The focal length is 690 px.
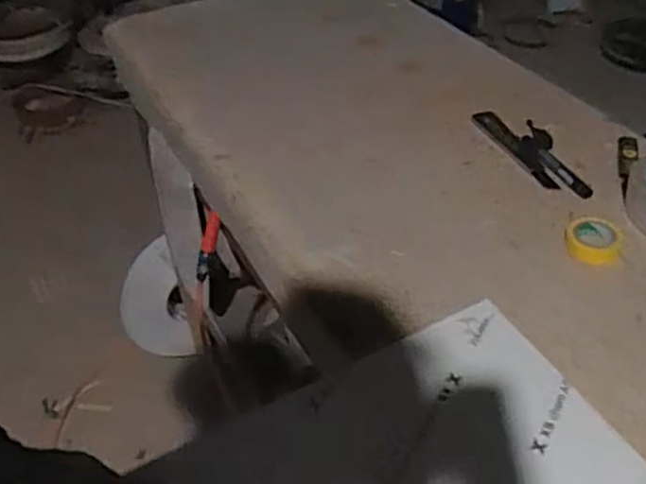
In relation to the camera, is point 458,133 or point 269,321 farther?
point 269,321

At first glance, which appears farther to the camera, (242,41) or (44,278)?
(44,278)

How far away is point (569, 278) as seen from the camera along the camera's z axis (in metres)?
0.69

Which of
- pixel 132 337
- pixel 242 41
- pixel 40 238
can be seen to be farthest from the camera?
pixel 40 238

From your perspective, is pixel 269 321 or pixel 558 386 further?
pixel 269 321

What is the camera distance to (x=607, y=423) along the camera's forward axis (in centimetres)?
55.7

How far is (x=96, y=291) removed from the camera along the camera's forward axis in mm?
1930

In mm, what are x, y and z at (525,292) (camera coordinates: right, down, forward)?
(199, 50, 668)

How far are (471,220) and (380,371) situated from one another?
0.26 meters

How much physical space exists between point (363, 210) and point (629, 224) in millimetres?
299

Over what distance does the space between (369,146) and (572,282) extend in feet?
1.13

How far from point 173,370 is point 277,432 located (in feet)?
3.96

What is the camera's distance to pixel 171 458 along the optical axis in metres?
0.56

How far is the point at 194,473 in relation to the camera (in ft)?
1.80

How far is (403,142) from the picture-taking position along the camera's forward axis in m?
0.97

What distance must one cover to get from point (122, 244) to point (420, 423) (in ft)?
5.25

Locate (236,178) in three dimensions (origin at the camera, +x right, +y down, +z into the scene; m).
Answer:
(-0.107, -0.079, 0.864)

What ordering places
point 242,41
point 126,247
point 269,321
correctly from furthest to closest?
point 126,247, point 269,321, point 242,41

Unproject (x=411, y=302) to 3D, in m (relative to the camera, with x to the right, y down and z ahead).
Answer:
(0.087, 0.059, 0.674)

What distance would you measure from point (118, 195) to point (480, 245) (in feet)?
5.48

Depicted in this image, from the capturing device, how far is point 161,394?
68.12 inches

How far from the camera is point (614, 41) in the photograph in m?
2.53

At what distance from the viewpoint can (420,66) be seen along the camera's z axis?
1.03m
